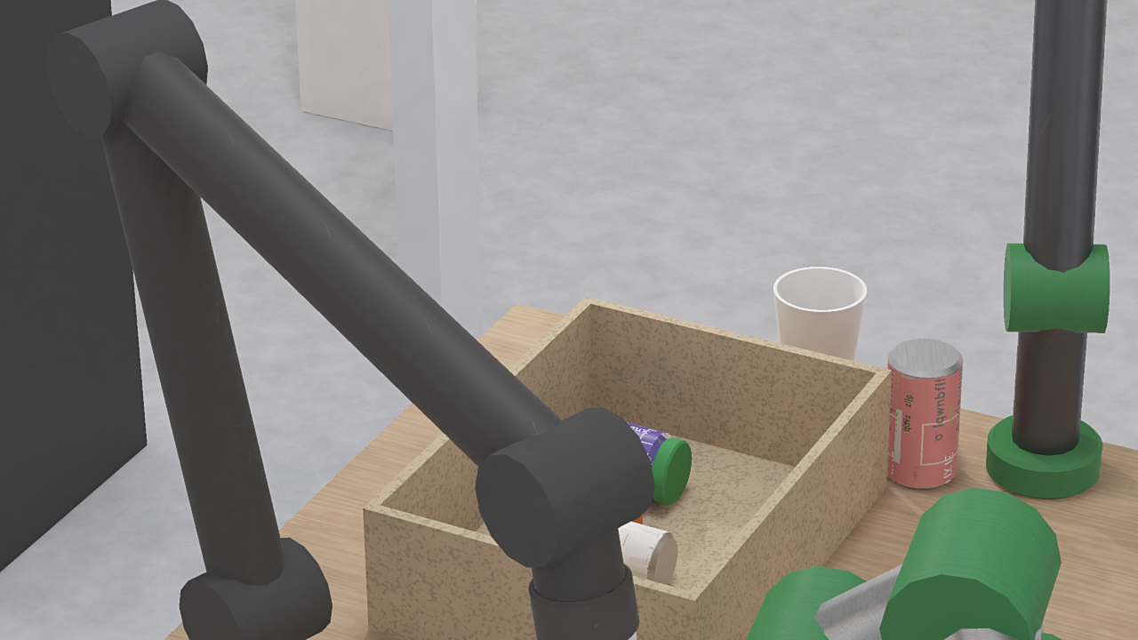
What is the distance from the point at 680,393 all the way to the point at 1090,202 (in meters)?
0.42

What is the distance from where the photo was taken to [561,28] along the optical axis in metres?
5.98

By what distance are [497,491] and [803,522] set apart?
63.6 cm

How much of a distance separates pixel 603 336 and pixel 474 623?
40.1 centimetres

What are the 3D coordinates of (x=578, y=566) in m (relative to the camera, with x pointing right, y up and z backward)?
(0.006, -0.164, -2.230)

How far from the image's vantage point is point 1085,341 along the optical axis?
9.606ft

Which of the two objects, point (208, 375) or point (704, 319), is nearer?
point (208, 375)

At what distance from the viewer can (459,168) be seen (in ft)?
15.53

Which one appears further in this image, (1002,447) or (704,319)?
(704,319)

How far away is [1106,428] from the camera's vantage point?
4.77 meters

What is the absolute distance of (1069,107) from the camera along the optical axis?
2.83 metres

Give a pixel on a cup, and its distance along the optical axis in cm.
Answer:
[820, 310], 304.2 cm

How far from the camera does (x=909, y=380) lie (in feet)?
9.60

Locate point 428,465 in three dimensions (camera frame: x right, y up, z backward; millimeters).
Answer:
(-117, -122, -2810)

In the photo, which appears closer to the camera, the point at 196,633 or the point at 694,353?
the point at 196,633

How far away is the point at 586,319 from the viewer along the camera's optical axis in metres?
3.04

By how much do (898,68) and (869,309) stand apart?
866mm

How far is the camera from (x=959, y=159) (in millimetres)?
5514
